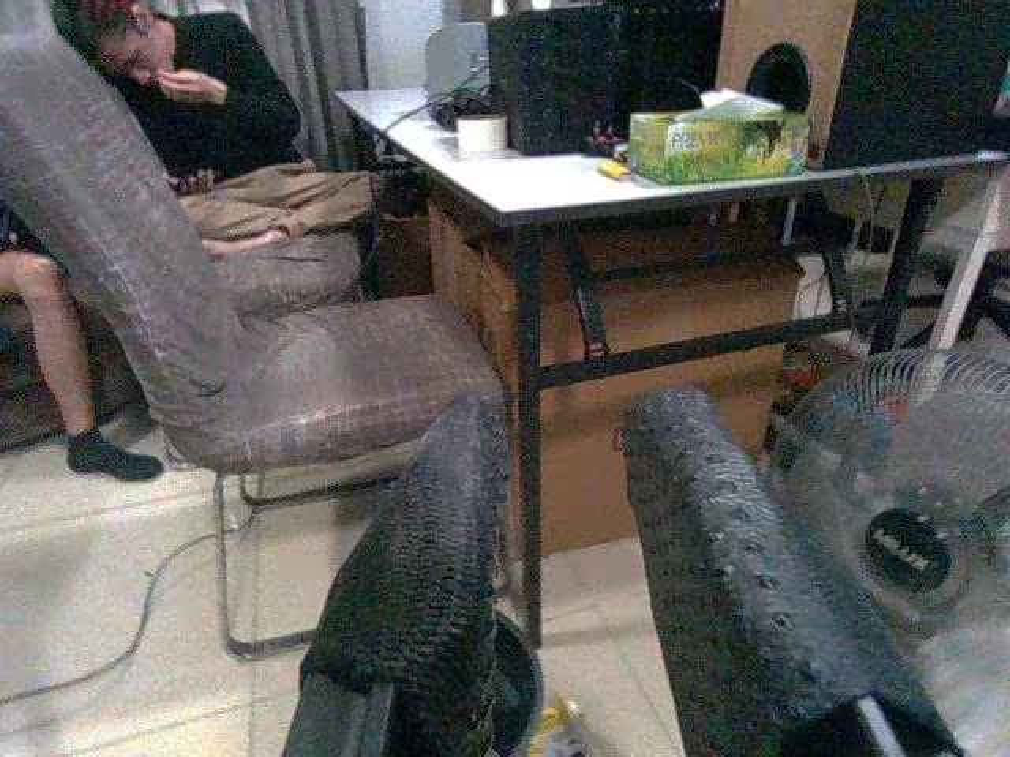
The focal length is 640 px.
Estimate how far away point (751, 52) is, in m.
0.83
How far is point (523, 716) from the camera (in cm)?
68.7
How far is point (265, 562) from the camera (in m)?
1.14
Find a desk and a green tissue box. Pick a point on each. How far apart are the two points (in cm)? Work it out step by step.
Desk: at (633, 180), depth ≈ 75.8 cm
Green tissue box: at (717, 139), depth ≈ 72.0 cm
Gap in the image plane ≈ 9.4 cm
Depth gap = 75.8 - 72.0 = 3.8 cm
Total distance = √(gap in the image plane² + depth gap²) = √(9.4² + 3.8²) = 10.1 cm
